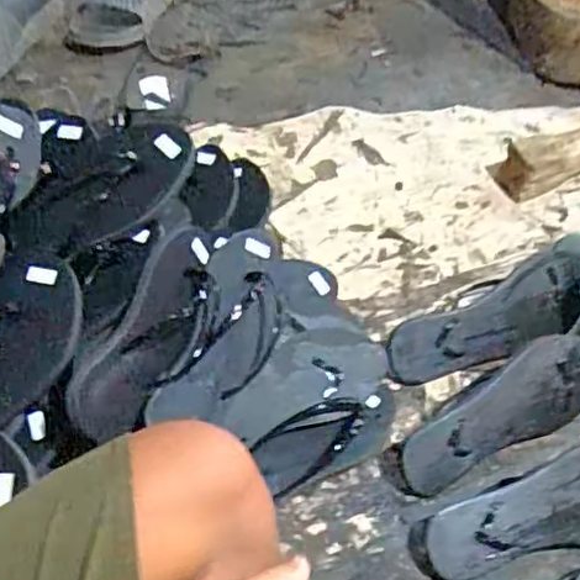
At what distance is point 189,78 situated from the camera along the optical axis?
1.12 meters

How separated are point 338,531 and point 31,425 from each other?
0.946ft

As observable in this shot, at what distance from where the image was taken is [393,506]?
668mm

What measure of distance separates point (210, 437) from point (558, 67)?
2.915 ft

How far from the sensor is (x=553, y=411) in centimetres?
72.9

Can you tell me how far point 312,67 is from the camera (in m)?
1.12

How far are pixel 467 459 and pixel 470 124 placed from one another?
1.730 ft

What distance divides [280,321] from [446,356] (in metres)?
0.19

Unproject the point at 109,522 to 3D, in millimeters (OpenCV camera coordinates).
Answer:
(-106, 136, 412)

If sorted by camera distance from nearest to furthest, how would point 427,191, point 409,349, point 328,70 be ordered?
point 409,349 < point 427,191 < point 328,70

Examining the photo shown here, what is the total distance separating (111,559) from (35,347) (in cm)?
23.7

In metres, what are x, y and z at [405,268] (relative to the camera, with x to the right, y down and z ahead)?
(0.133, -0.020, 0.881)

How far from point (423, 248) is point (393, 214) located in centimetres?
6.3

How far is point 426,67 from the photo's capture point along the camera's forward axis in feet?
3.77

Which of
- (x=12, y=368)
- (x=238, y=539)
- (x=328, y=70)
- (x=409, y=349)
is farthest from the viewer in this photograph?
(x=328, y=70)

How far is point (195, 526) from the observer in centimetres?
41.7

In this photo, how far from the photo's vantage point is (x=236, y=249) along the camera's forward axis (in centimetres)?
72.6

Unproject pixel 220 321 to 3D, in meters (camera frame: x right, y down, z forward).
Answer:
(-0.062, 0.030, 0.655)

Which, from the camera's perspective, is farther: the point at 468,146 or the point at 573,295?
the point at 468,146

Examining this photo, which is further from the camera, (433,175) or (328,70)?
(328,70)

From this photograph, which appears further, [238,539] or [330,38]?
[330,38]

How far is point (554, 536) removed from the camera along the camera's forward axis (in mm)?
635

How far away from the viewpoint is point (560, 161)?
97.8cm
